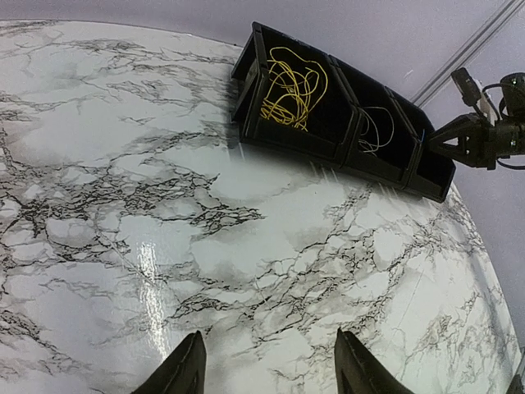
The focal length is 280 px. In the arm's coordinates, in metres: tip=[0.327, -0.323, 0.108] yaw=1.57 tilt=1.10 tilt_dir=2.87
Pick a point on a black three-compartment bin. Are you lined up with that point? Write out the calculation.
Black three-compartment bin: pixel (356, 103)
Spot straight below the gripper: (202, 354)
Error right in the picture ≈ 0.127 m
Error up in the picture ≈ 0.254 m
Picture right, in the arm's axes = (cos(yaw), sin(yaw)) = (cos(1.57), sin(1.57)) = (0.001, 1.000)
Picture up, in the arm's axes = (-sin(yaw), cos(yaw)) = (-1.000, 0.001)
Move = error right * picture right + error up * picture up = 0.127 * (0.001, 1.000) + 0.254 * (-1.000, 0.001) = (-0.254, 0.127) m
Goal = tip + move = (0.327, -0.323) + (-0.254, 0.127) = (0.073, -0.196) m
Distance to move = sqrt((-0.254)^2 + 0.127^2) = 0.284 m
Lined up (within 0.02 m)? 0.284 >= 0.02, so no
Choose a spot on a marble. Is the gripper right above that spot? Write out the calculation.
Marble: pixel (152, 230)
Spot straight below the gripper: (202, 354)
Error right in the picture ≈ -0.047 m
Error up in the picture ≈ 0.087 m
Picture right, in the arm's axes = (cos(yaw), sin(yaw)) = (cos(1.57), sin(1.57)) = (0.001, 1.000)
Picture up, in the arm's axes = (-sin(yaw), cos(yaw)) = (-1.000, 0.001)
Move = error right * picture right + error up * picture up = -0.047 * (0.001, 1.000) + 0.087 * (-1.000, 0.001) = (-0.087, -0.047) m
Goal = tip + move = (0.327, -0.323) + (-0.087, -0.047) = (0.240, -0.370) m
Distance to move = sqrt((-0.087)^2 + (-0.047)^2) = 0.099 m
Lined up (within 0.02 m)? 0.099 >= 0.02, so no
